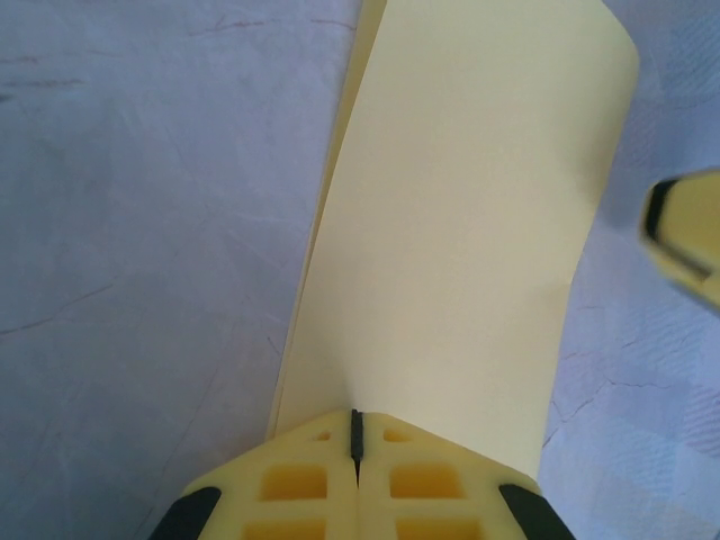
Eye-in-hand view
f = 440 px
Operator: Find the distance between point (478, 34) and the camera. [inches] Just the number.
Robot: 3.8
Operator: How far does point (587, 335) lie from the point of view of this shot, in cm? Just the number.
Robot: 16.2
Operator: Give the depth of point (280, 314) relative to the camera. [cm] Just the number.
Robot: 7.9
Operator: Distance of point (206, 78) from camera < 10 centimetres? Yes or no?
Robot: Yes
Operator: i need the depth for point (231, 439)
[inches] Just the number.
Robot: 3.1
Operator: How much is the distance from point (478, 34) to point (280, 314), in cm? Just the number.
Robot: 7.5
